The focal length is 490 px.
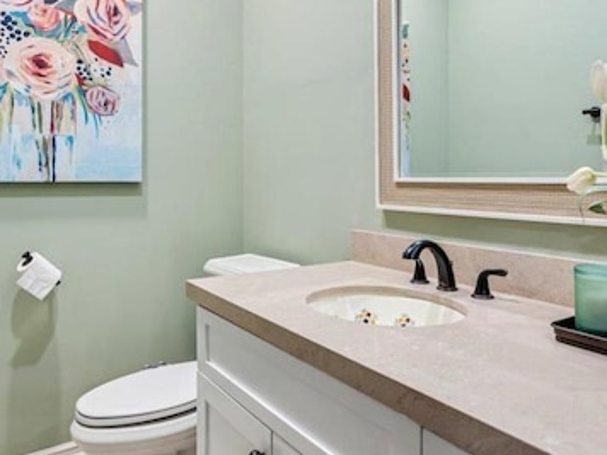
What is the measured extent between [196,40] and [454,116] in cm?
129

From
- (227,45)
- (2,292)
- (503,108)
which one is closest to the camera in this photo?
(503,108)

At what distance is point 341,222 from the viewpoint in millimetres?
1648

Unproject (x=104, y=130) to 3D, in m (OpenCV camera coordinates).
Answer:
(-0.74, -0.37, 1.88)

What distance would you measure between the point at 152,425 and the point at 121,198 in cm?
86

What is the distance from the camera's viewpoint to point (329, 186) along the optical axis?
1.69 m

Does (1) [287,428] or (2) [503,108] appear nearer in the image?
(1) [287,428]

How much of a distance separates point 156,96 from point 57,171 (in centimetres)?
47

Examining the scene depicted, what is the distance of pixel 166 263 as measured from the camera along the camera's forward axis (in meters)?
2.09

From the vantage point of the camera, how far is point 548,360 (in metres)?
0.69

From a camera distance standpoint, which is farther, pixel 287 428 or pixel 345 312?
pixel 345 312

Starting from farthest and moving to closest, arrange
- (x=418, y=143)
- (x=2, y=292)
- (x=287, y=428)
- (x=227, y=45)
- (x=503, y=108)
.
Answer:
1. (x=227, y=45)
2. (x=2, y=292)
3. (x=418, y=143)
4. (x=503, y=108)
5. (x=287, y=428)

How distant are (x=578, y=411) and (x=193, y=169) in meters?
1.81

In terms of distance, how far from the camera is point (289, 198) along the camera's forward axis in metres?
1.91

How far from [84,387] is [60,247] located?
54cm

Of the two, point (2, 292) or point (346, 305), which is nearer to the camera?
point (346, 305)

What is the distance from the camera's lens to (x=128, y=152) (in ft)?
6.33

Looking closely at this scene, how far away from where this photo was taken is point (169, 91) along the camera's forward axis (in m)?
2.03

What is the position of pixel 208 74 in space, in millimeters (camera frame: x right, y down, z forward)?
(-405, -670, 2108)

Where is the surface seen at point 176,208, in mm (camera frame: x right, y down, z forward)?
(-523, -86, 2089)

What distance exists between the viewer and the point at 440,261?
1.13m

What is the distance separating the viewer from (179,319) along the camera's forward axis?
215 cm

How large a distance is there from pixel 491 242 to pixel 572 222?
0.70 feet
